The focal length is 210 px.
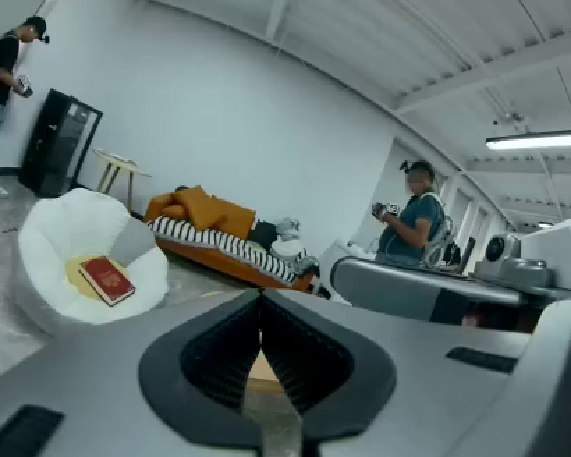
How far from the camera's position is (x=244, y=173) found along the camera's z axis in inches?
91.35

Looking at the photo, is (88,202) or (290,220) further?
(290,220)

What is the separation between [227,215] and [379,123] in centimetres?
232.5

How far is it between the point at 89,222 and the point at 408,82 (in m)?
3.273

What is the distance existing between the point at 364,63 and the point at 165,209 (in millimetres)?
2732

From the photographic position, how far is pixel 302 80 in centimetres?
217.7

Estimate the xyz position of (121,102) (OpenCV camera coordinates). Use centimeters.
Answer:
(-196.1, -142.9, 175.6)

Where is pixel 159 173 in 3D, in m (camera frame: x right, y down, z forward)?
(-1.458, -0.593, 2.105)

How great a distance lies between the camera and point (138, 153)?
6.518 feet

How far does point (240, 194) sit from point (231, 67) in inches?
61.54

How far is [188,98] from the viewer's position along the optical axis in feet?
6.408

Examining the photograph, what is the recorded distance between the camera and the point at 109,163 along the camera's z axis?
136.1 centimetres

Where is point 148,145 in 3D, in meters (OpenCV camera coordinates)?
(-1.594, -0.910, 1.990)

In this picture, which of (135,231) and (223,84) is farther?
(223,84)

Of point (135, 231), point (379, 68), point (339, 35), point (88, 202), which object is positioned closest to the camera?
point (88, 202)

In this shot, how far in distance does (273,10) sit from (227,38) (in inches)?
31.99

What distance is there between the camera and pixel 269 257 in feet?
7.155

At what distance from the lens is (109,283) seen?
2.795ft

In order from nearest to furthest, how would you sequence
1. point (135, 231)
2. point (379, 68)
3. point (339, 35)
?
point (135, 231) < point (339, 35) < point (379, 68)

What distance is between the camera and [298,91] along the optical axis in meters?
2.205

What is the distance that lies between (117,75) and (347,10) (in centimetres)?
272.8

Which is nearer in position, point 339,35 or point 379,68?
point 339,35

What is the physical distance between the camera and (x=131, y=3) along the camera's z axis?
4.171ft
